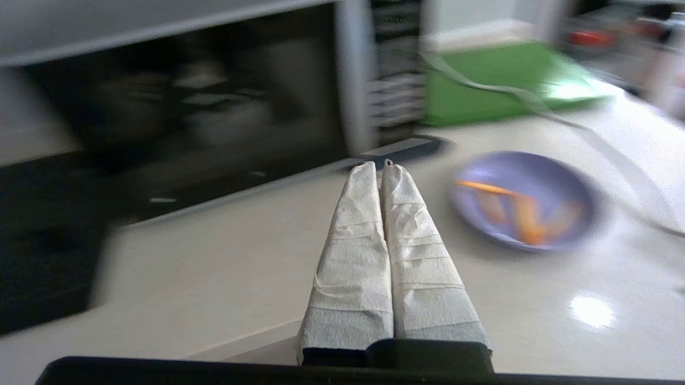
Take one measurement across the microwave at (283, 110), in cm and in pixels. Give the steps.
True size ≈ 49.4 cm
Endpoints: (49, 110), (423, 110)
Apparent size = 423 - 49 = 374 px
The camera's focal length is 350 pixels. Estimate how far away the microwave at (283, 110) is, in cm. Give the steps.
Depth = focal length * true size / apparent size = 350 * 49.4 / 374 = 46.2 cm
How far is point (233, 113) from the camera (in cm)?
46.1
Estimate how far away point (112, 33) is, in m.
0.370
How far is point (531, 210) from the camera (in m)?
0.475
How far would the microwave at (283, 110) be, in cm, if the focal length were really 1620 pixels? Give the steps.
Depth = focal length * true size / apparent size = 1620 * 49.4 / 374 = 214.0 cm
